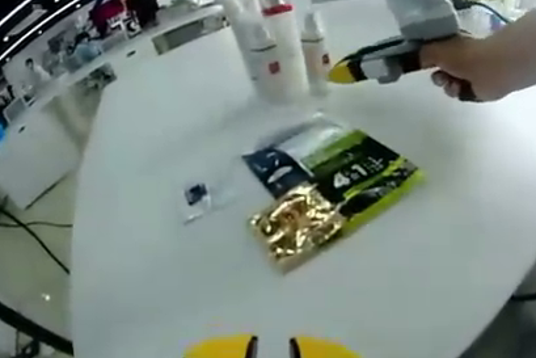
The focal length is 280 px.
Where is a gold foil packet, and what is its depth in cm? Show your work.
Pixel: (302, 222)
Edges: (267, 247), (331, 202)
Apparent size = sqrt((331 - 267)**2 + (247 - 202)**2) = 78 px
Physical size ~ 6.2 cm
Distance = focal length * physical size / apparent size = 280 * 6.2 / 78 = 22.3 cm
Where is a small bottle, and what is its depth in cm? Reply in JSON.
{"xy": [316, 54], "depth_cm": 31.0}
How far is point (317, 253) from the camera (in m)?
0.198
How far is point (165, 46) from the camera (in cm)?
251.6
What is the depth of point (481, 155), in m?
0.222
